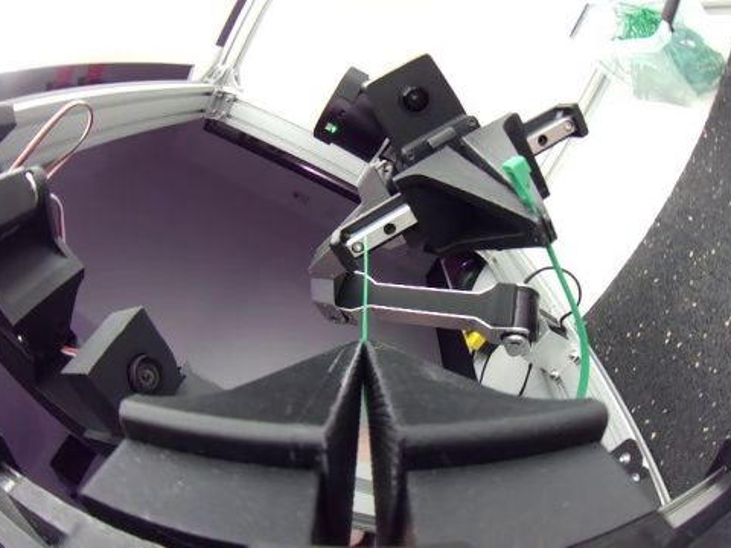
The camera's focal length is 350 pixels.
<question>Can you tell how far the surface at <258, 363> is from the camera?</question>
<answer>142 centimeters, roughly.</answer>
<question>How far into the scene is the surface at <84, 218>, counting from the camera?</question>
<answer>Approximately 135 centimeters.</answer>
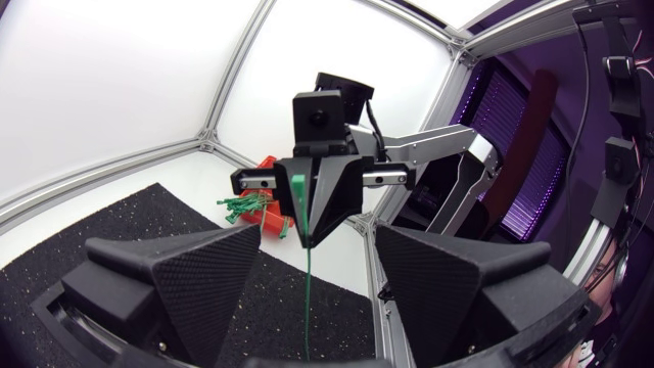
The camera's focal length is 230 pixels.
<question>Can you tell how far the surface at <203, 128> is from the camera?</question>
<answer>80 centimeters, roughly.</answer>
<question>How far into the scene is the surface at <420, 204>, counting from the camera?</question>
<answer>Approximately 165 centimeters.</answer>
